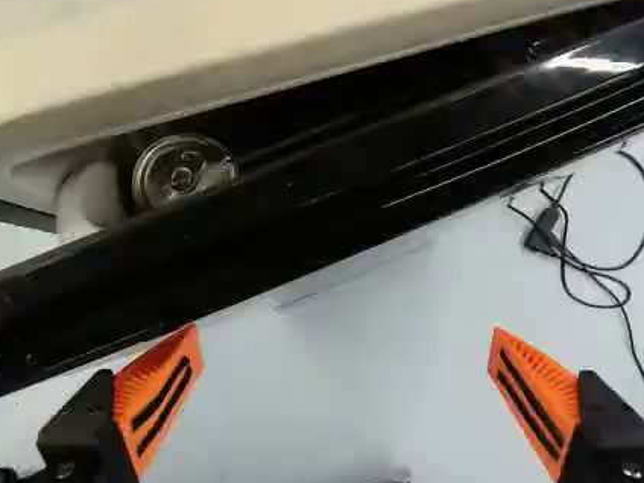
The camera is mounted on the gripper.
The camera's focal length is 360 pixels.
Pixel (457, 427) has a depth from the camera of 85.8 cm.
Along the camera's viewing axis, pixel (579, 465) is 10.5 cm out.
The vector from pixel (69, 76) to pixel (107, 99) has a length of 1.3 cm.
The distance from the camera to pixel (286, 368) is 85.6 cm.
